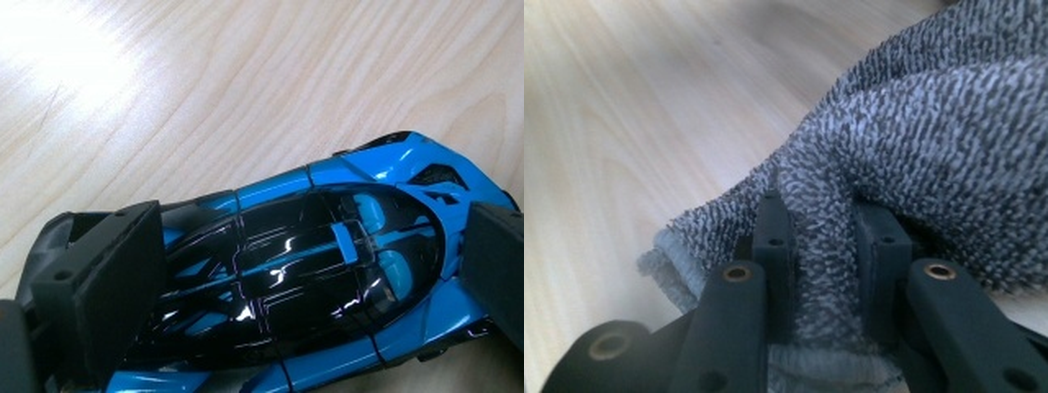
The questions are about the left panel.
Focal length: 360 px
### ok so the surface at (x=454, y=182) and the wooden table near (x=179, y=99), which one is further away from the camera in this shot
The wooden table near (x=179, y=99).

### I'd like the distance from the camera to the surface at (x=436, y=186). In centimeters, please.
11 centimeters.

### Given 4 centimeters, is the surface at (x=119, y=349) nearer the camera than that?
No.

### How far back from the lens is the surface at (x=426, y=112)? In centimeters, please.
15 centimeters.

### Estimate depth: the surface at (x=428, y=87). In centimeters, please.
16 centimeters.

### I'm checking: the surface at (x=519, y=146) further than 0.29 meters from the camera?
No.

